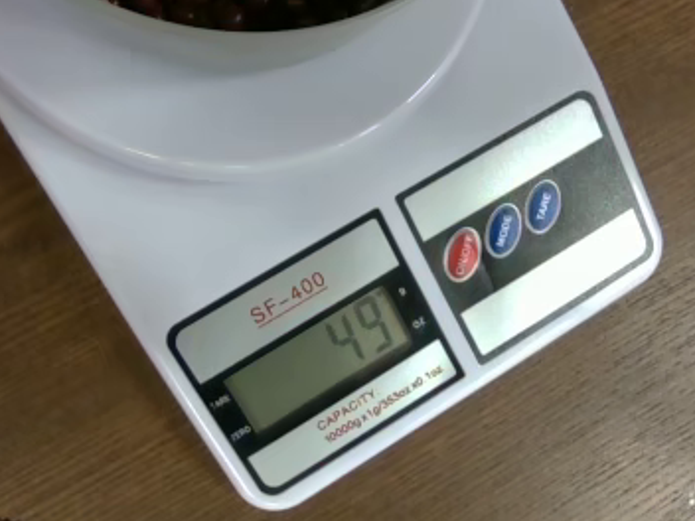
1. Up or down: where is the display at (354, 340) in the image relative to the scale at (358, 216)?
Down
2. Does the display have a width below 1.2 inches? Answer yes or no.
Yes
